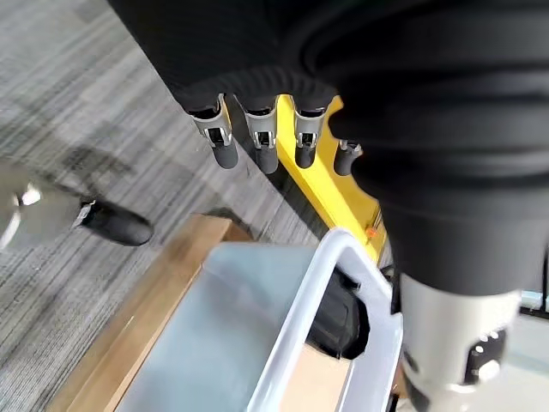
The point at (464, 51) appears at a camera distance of 3.9 cm.
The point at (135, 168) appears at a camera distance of 54.0 cm.
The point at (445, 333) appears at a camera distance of 6.8 cm.
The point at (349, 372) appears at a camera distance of 45.8 cm.
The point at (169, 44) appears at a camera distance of 6.8 cm.
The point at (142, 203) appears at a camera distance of 54.1 cm.
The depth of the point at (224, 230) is 44.3 cm.
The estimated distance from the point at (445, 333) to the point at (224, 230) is 39.8 cm.
